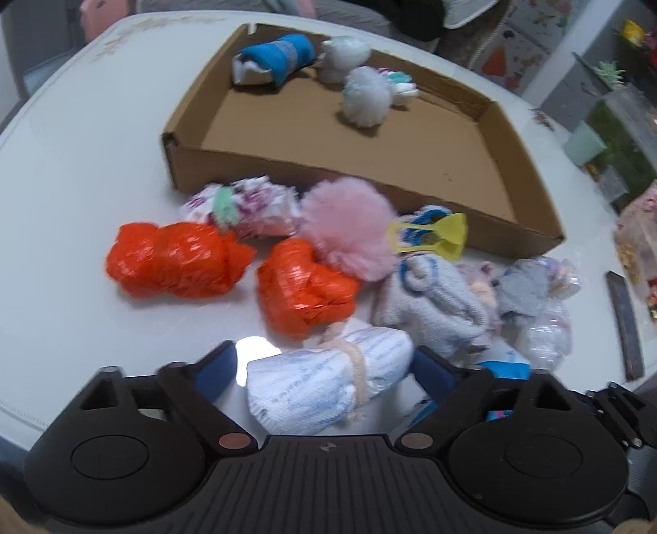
Operator: Length of the straight line joining pixel (457, 119) and pixel (226, 395)?
1) 566 millimeters
2) 381 millimeters
3) 256 millimeters
4) 840 millimeters
Robot: 2
Operator: Length of the straight line joining pixel (320, 59) and pixel (592, 309)?
1) 417 millimeters
2) 285 millimeters
3) 610 millimeters
Robot: 1
Operator: Length of the straight line joining pixel (181, 424) and pixel (263, 394)?
1) 11 millimeters
2) 43 millimeters
3) 21 millimeters
4) 5 millimeters
Robot: 2
